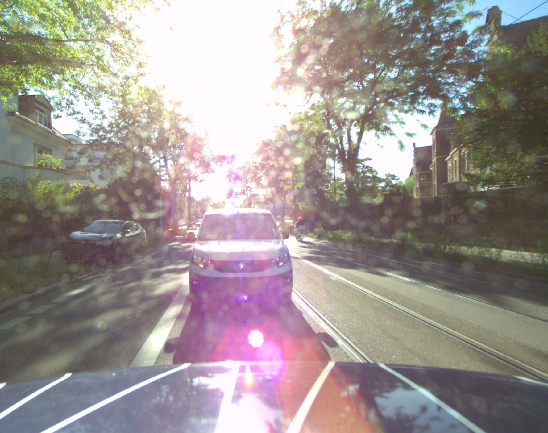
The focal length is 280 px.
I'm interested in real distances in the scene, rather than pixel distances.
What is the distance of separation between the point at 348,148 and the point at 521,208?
721 cm

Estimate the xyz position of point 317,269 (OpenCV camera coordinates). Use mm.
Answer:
(1298, 1695, 9187)

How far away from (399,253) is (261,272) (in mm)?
9260

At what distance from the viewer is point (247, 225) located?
231 inches

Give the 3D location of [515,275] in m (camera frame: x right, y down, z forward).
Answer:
(5.92, 1.48, 7.92)

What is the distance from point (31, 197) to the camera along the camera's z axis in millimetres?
15256

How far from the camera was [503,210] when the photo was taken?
38.5ft

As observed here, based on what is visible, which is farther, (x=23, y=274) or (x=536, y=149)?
(x=536, y=149)

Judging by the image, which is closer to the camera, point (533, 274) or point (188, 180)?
point (533, 274)

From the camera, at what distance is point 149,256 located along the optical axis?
12571 mm

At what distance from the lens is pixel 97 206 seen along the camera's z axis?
68.1 ft

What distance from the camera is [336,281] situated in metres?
7.47

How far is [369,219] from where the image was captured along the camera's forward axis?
21.3m

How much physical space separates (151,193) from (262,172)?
80.5 feet

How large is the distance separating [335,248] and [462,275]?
6.84 m

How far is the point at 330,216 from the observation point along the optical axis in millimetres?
28481

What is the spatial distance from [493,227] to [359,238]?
18.1ft

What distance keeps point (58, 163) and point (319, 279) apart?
20956mm

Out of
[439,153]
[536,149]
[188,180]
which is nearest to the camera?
[536,149]

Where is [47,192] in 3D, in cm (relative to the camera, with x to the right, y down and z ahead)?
(-1428, -151, 1583)

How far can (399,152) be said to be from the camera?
18.8 meters

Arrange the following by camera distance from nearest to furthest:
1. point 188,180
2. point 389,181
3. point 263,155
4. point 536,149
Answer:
point 536,149, point 263,155, point 188,180, point 389,181
